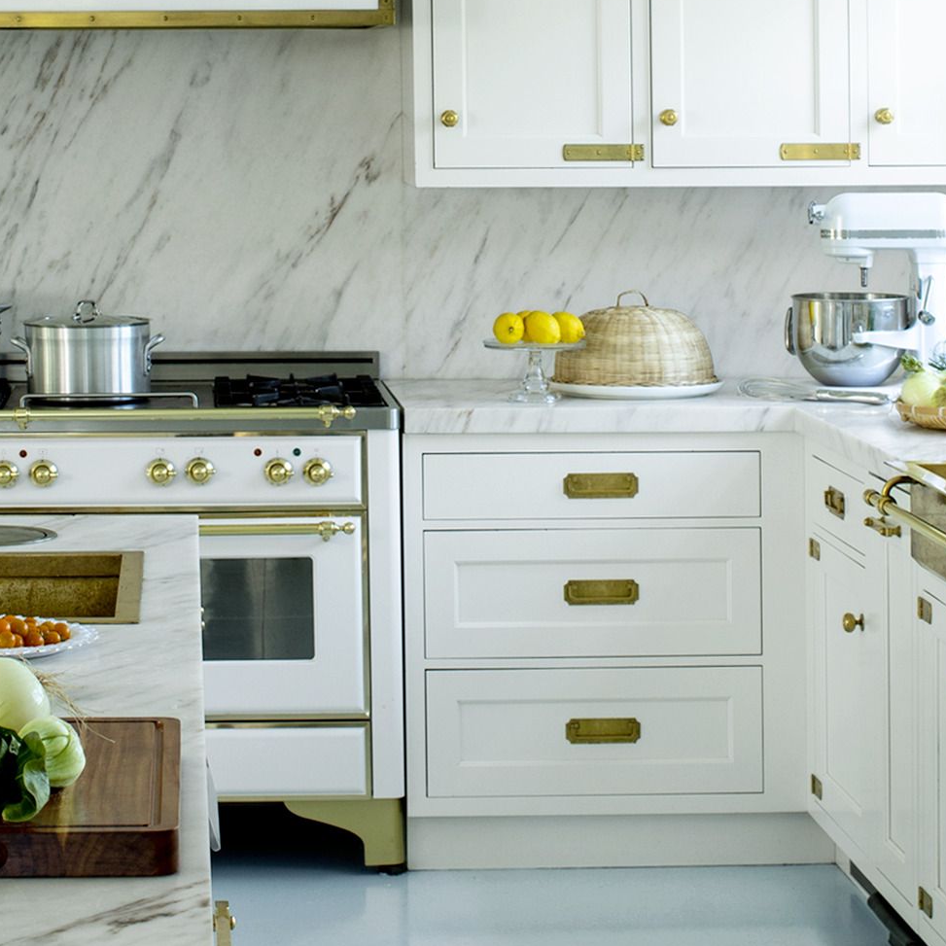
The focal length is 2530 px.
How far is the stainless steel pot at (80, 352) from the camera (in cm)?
487.1
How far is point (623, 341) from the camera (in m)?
5.066
